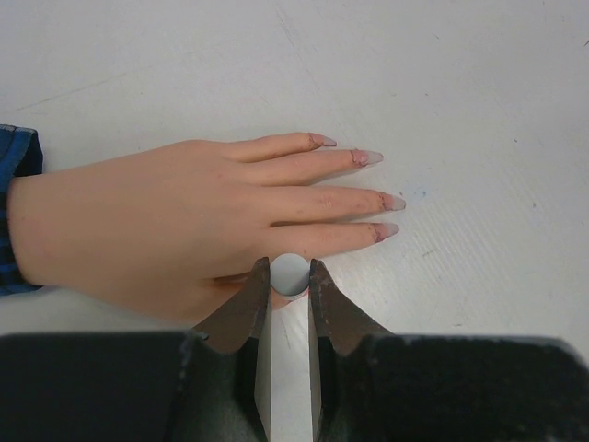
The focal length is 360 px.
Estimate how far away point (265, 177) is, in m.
0.18
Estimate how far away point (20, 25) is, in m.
0.21
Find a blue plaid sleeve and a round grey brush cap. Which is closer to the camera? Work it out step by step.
Blue plaid sleeve: at (21, 156), depth ≈ 15.3 cm
Round grey brush cap: at (289, 269), depth ≈ 12.9 cm
Compare the depths: 12.9 < 15.3
Answer: round grey brush cap
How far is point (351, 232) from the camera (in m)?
0.19
